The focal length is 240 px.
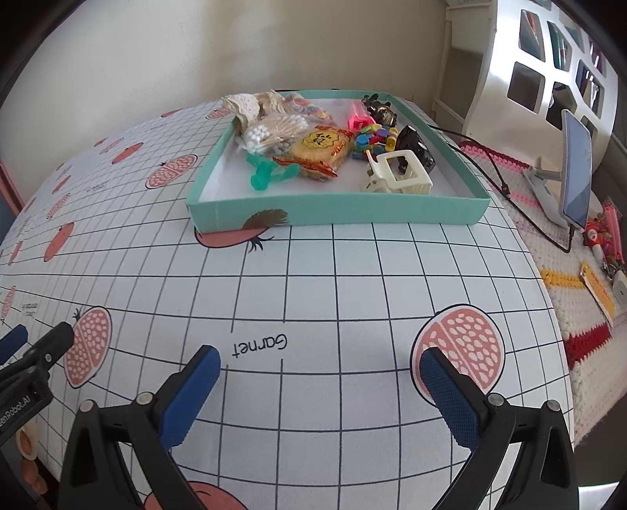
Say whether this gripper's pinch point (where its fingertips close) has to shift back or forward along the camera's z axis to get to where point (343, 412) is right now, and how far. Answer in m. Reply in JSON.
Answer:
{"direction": "back", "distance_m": 0.027}

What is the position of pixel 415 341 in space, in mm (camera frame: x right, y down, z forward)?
(54, 36, 122)

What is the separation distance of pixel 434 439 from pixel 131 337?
0.618 feet

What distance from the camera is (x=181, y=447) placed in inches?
3.40

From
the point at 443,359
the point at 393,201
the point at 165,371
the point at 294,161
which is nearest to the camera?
the point at 443,359

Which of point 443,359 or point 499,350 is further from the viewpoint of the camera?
point 499,350

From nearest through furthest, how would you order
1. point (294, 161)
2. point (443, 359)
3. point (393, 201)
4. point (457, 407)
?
point (457, 407)
point (443, 359)
point (393, 201)
point (294, 161)

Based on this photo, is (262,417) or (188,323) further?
(188,323)

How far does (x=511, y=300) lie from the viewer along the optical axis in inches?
5.31

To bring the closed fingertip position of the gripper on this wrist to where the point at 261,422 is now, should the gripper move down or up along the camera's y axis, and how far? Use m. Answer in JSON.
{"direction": "down", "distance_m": 0.034}

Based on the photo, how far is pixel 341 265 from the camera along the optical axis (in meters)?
0.150

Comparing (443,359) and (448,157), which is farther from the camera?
(448,157)

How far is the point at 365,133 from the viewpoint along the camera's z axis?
0.191 metres

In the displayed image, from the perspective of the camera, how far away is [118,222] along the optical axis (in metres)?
0.182

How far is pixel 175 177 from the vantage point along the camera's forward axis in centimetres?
21.8

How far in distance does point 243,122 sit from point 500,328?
0.306 metres

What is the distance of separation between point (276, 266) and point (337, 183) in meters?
0.096

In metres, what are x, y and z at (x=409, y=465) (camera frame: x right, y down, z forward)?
(0.044, 0.092, 0.085)

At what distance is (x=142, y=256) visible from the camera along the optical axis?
0.155 m

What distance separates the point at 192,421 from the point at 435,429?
113mm

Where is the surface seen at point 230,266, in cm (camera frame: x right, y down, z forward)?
(-5.7, -0.7, 14.9)

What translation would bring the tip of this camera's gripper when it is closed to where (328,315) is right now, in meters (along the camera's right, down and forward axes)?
(0.005, -0.015, 0.002)

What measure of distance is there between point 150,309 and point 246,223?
0.090m

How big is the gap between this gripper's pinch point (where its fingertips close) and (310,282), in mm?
37

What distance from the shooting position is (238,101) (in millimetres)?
205

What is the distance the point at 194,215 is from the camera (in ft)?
0.475

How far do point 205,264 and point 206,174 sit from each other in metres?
0.081
